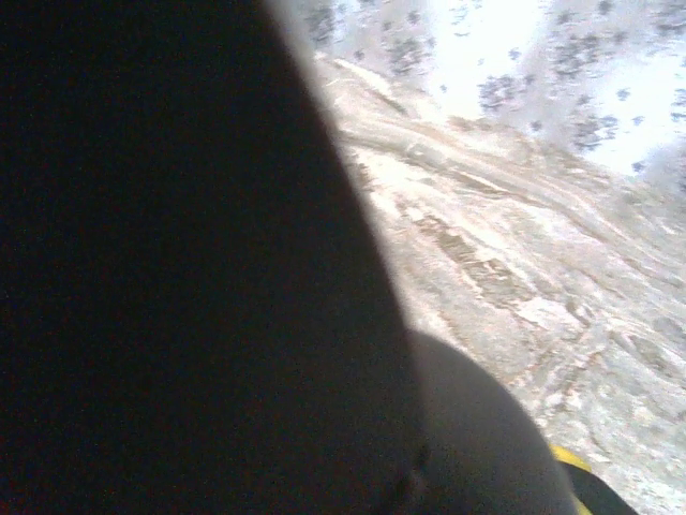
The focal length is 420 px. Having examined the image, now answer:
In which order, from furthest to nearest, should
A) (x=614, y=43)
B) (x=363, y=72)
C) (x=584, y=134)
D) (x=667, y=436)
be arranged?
1. (x=363, y=72)
2. (x=584, y=134)
3. (x=614, y=43)
4. (x=667, y=436)

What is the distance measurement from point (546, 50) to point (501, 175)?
13.1 centimetres

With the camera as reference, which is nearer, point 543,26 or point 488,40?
point 543,26

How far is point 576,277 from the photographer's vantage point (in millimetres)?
379

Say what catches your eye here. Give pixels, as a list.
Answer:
- dark brush [162, 267]

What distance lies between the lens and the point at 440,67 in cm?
48.8

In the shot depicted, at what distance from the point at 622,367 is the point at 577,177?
0.722 feet

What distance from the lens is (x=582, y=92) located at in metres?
0.434

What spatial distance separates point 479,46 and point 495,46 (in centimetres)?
1.7

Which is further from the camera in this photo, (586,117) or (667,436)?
(586,117)

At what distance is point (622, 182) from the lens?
1.511 ft

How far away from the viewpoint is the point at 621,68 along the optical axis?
40.3 cm

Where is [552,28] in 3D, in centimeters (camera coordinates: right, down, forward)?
(20.5, -22.6, 40.7)

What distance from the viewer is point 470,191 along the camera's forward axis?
0.427 m

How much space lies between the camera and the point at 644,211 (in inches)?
17.27

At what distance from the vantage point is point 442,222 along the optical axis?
0.399m

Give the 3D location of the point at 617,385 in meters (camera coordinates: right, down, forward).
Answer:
(0.213, 0.099, 0.322)

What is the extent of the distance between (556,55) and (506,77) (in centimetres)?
5.3
